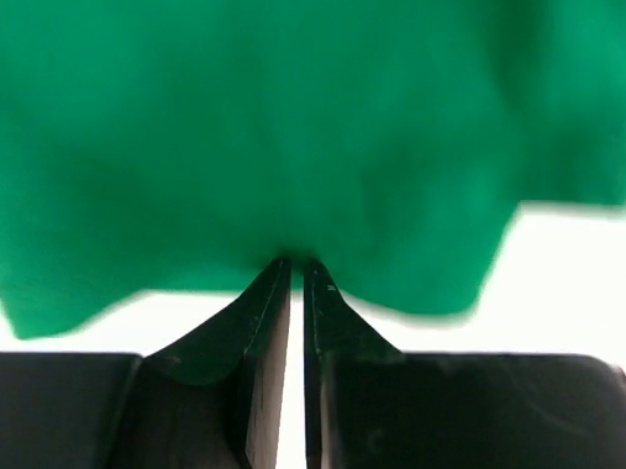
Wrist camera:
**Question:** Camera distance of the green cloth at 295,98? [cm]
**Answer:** 12.7 centimeters

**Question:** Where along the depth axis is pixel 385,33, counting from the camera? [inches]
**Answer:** 4.7 inches

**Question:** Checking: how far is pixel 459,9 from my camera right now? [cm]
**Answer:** 11.7 centimeters

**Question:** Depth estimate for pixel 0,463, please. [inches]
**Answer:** 1.2 inches

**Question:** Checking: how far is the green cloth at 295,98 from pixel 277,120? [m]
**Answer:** 0.008 meters

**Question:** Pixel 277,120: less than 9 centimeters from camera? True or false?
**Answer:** False

